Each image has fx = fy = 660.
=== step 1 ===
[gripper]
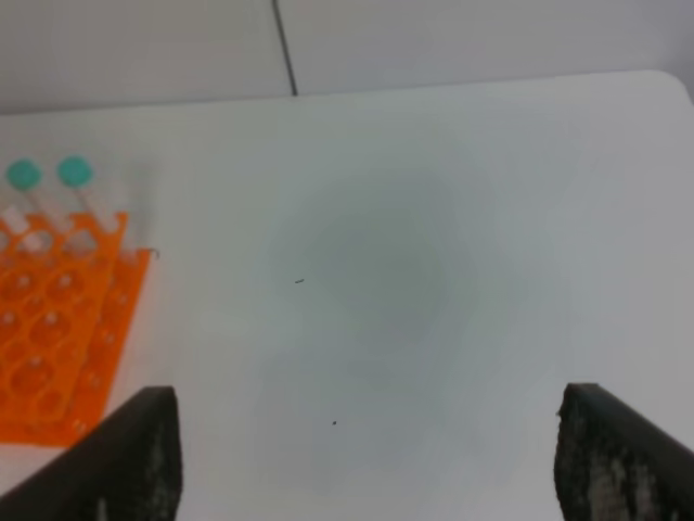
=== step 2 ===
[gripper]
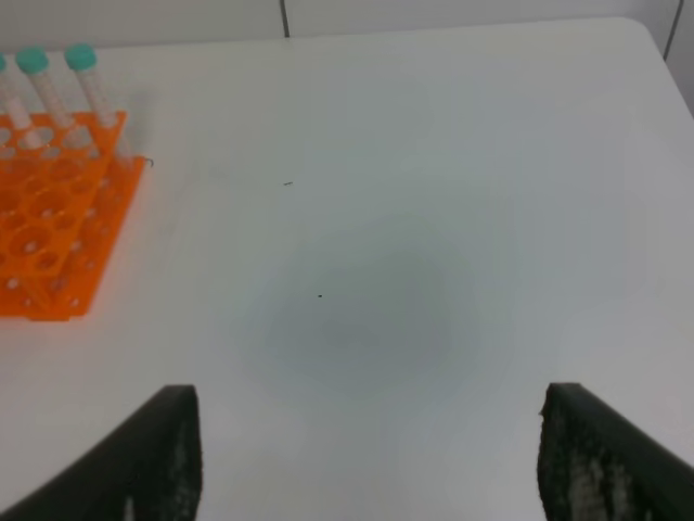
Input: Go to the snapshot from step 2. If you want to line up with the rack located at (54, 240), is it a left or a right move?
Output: left
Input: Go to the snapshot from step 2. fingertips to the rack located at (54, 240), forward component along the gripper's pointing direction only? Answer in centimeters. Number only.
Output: 31.7
